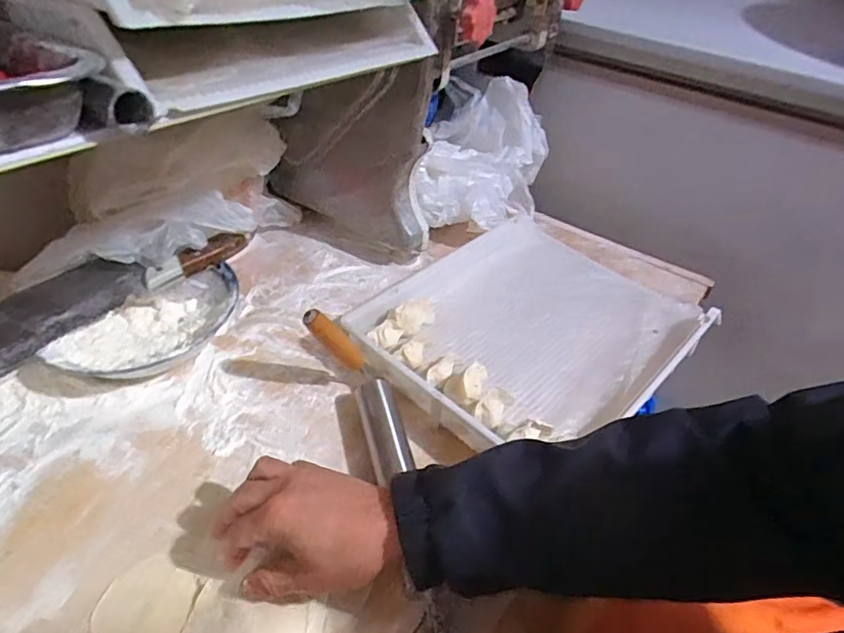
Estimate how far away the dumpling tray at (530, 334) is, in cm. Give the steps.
Edges: (451, 254), (632, 416)
Actual size ≈ 28.7 cm
Apparent size = √((632 − 451)² + (416 − 254)²) = 243 px
Focal length ≈ 550 px
Depth = focal length × actual size / apparent size = 550 × 28.7 / 243 = 65.0 cm
